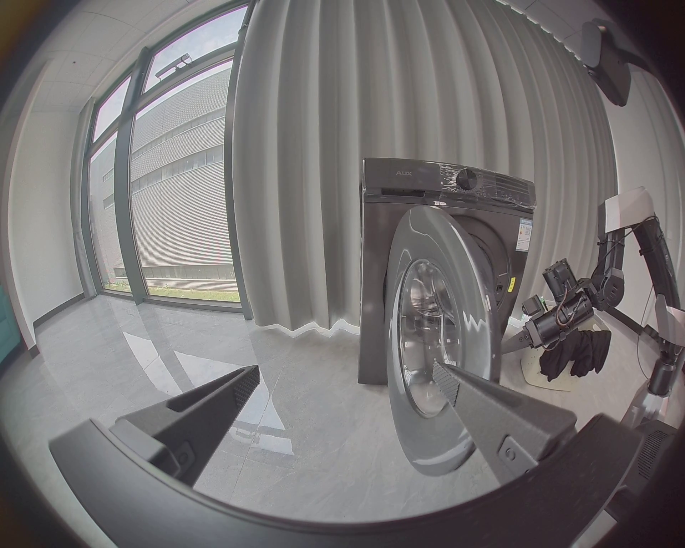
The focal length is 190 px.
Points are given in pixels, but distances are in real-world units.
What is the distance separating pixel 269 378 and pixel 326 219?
794mm

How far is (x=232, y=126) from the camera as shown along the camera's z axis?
0.768 m

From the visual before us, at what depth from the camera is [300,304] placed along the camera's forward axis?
1042mm

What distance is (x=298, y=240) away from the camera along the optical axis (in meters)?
0.928

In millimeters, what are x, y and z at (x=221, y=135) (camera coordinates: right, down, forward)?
(-823, -947, 937)

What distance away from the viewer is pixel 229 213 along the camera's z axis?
0.948 meters

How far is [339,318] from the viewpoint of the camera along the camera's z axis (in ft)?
3.603

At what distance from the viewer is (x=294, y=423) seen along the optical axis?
1.778 ft

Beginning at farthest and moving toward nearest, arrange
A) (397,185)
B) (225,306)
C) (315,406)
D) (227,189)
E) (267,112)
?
1. (225,306)
2. (227,189)
3. (267,112)
4. (315,406)
5. (397,185)

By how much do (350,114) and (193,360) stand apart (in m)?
1.491

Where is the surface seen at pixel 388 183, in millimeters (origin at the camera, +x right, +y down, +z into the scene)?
(122, -241, 452)

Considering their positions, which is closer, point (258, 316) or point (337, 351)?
point (337, 351)

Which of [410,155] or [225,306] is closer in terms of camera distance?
[410,155]

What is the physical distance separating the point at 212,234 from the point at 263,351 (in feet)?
3.103

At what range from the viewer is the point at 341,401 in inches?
25.28

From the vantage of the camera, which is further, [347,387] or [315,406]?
[347,387]

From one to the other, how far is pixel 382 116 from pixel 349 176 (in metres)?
0.360

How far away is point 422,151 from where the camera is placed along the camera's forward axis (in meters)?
0.812

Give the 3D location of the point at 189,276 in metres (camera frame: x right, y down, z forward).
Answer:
(-1.373, 0.019, 1.379)

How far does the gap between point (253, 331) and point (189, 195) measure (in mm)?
1138

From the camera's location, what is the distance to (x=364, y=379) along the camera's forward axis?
69.3 centimetres

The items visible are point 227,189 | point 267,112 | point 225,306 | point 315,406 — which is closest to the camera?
point 315,406

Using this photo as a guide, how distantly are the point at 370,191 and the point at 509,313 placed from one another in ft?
2.190
